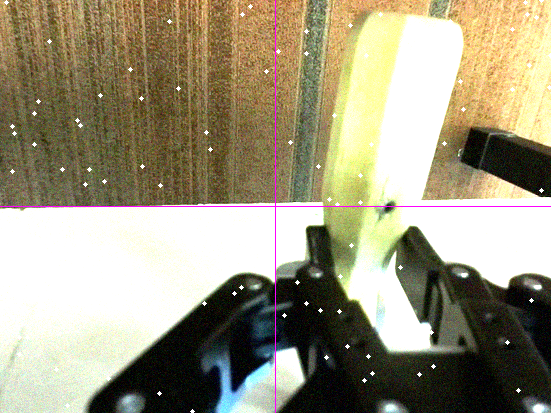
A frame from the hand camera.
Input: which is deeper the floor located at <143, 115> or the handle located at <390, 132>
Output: floor
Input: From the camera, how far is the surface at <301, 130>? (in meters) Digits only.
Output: 1.022
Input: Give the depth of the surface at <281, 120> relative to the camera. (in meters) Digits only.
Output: 0.998
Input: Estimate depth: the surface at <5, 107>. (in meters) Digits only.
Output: 0.827
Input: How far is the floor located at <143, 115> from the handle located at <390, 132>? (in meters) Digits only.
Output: 0.855
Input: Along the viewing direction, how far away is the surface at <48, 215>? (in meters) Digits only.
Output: 0.364
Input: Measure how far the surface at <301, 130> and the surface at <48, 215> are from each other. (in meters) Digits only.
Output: 0.733
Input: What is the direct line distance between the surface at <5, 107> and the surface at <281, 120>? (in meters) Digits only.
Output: 0.563
